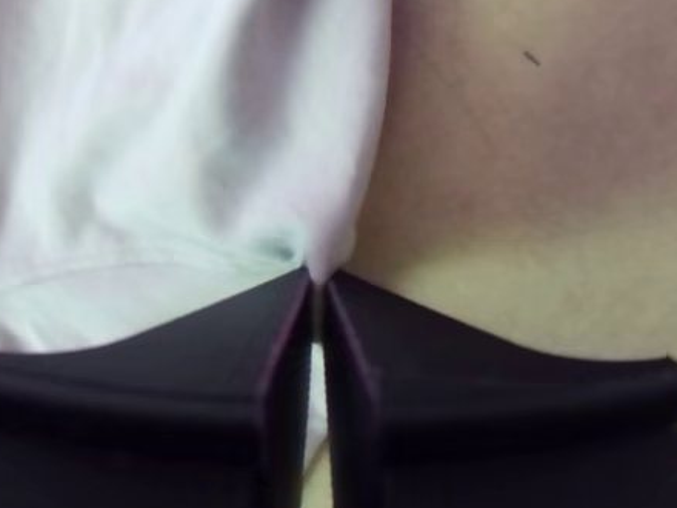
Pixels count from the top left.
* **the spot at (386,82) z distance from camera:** 100 mm
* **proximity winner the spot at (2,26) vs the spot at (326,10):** the spot at (326,10)
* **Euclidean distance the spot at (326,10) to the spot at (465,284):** 66 mm
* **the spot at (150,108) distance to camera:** 109 mm
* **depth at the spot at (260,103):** 102 mm
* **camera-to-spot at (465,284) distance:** 117 mm
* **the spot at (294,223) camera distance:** 109 mm
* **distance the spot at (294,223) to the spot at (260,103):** 26 mm
